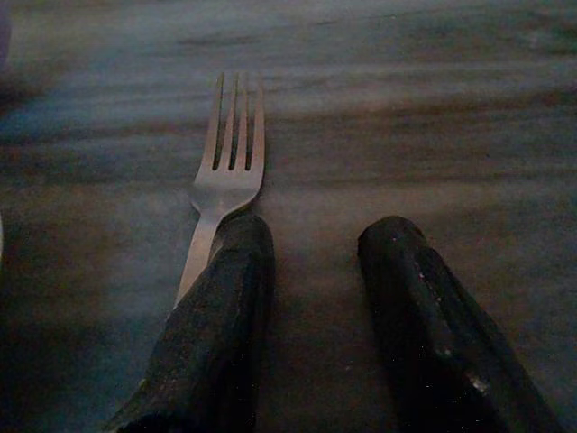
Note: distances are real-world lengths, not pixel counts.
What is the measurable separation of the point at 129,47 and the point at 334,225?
6.09 inches

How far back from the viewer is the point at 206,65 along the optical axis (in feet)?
0.573

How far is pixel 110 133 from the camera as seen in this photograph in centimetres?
14.2

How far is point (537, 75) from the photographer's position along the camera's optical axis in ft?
0.495

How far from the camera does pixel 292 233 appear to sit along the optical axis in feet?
0.362

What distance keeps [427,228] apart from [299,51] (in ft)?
0.353

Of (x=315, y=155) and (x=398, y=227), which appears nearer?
(x=398, y=227)

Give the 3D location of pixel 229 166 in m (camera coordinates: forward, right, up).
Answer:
(0.126, -0.021, 0.016)

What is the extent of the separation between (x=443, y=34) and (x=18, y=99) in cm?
20.1

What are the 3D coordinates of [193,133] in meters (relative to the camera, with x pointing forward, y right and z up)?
(0.140, -0.037, 0.030)

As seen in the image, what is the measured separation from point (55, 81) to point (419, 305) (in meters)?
0.185

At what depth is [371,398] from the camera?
3.14 inches

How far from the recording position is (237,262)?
7.7cm

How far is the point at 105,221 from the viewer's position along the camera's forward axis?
4.49 inches

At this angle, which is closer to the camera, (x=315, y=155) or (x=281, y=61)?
(x=315, y=155)

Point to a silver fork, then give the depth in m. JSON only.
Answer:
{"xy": [229, 163], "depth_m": 0.126}

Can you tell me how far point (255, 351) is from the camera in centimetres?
7.0

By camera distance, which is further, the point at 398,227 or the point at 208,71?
the point at 208,71
